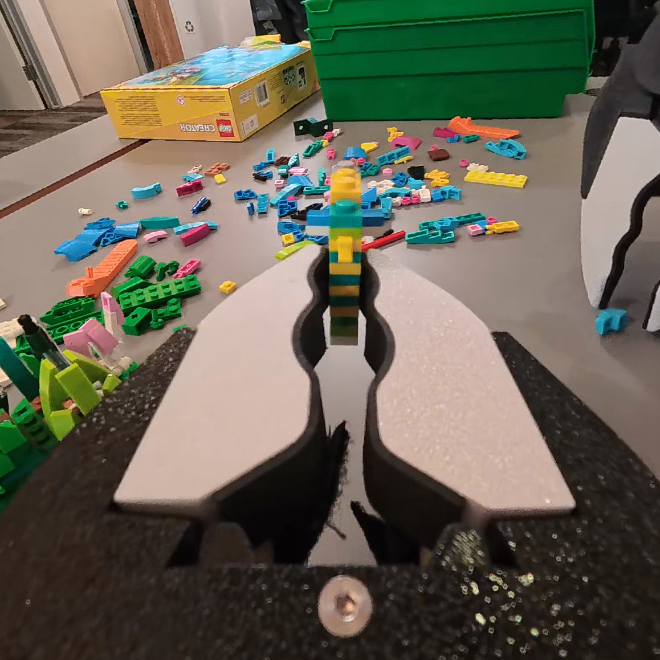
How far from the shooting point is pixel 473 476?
6.9 cm

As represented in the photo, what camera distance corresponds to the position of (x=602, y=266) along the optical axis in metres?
0.219

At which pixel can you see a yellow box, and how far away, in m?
(207, 102), 0.501 m

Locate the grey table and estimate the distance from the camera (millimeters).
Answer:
[643,402], 197 millimeters

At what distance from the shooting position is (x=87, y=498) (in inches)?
2.63

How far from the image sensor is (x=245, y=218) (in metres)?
0.372

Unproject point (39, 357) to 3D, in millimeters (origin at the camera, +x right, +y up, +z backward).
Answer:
(-120, -9, -196)

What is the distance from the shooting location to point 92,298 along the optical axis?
1.010ft

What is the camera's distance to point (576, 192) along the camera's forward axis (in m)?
0.342

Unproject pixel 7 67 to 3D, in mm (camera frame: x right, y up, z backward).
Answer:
(-2738, 2261, -3778)

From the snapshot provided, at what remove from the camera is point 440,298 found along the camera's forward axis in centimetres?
10.4

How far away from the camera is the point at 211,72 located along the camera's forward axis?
0.554 metres

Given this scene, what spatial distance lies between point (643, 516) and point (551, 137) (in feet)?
1.522

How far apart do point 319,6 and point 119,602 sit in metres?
0.583
